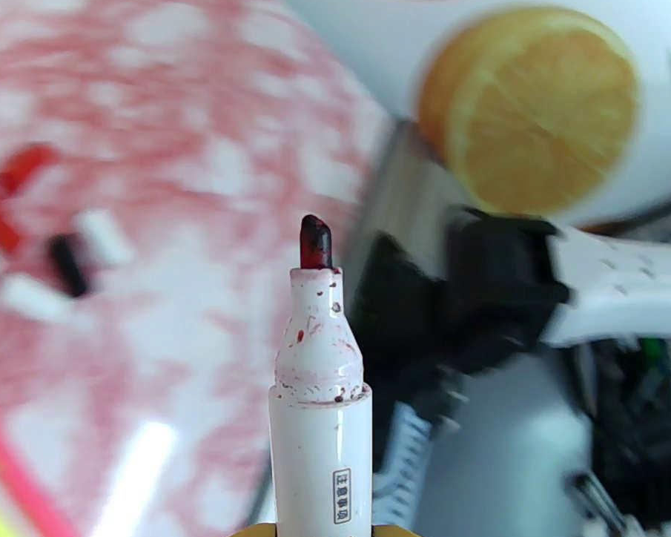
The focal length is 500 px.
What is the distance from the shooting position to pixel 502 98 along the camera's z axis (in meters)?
0.532

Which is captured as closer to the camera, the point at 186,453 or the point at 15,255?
the point at 15,255

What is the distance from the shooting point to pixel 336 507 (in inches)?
2.63

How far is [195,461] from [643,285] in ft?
0.910

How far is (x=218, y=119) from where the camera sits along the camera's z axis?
0.340 meters

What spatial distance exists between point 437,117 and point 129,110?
39.1 centimetres

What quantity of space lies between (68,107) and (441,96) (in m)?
0.424

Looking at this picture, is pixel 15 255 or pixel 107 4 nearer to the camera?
pixel 15 255

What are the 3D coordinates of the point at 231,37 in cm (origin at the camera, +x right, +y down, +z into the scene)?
(-8.6, -19.7, 38.5)

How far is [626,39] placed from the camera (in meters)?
0.431

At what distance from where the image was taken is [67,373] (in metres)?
0.204

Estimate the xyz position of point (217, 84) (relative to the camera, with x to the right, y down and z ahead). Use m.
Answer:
(-0.087, -0.139, 0.351)

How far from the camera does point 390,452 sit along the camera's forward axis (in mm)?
340

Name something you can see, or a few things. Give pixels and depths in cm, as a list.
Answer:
- white marker (321, 437): 6.6 cm
- blurred white barrel (125, 505): 20.0 cm

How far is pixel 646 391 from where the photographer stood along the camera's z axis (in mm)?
2863

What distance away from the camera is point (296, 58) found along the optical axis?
446mm

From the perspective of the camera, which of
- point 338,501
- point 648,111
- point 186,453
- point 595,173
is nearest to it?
point 338,501

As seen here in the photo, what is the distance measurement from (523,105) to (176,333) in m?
0.464
